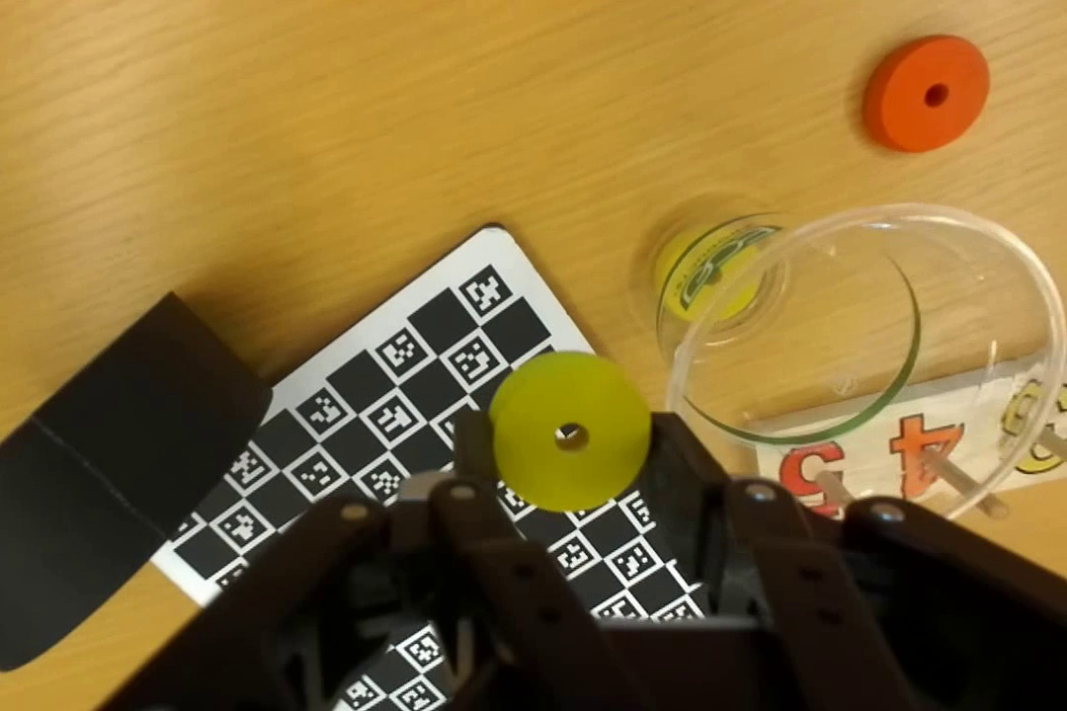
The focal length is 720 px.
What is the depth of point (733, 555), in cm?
11.3
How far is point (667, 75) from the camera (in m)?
0.25
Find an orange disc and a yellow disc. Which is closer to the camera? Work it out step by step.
Orange disc: pixel (929, 82), depth ≈ 24.2 cm
Yellow disc: pixel (568, 393), depth ≈ 15.6 cm
Depths: 15.6 < 24.2
Answer: yellow disc
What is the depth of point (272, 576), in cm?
10.2
